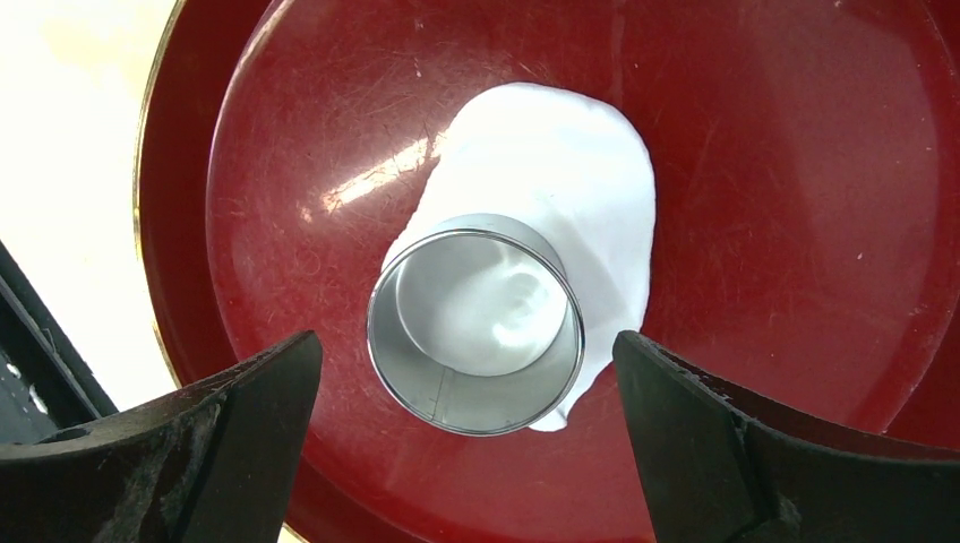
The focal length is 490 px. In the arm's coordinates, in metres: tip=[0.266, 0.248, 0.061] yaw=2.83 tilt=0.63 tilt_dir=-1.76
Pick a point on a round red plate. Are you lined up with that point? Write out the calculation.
Round red plate: at (785, 98)
Where the gripper would land if lowered straight down: (478, 303)
Gap right in the image ≈ 0.105 m
Gap up in the image ≈ 0.075 m
Image right, in the arm's axes = (cos(yaw), sin(yaw)) = (cos(2.83), sin(2.83)) = (-0.952, 0.307)
Image up, in the arm's axes = (-sin(yaw), cos(yaw)) = (-0.307, -0.952)
Move = gap right · image right + gap up · image up = 0.105 · (-0.952, 0.307) + 0.075 · (-0.307, -0.952) = (-0.123, -0.039) m
New position = tip + move = (0.266, 0.248) + (-0.123, -0.039) = (0.143, 0.209) m
Length of the move = √((-0.123)² + (-0.039)²) = 0.129 m
Lined up (within 0.02 m)? 0.129 ≥ 0.02, so no
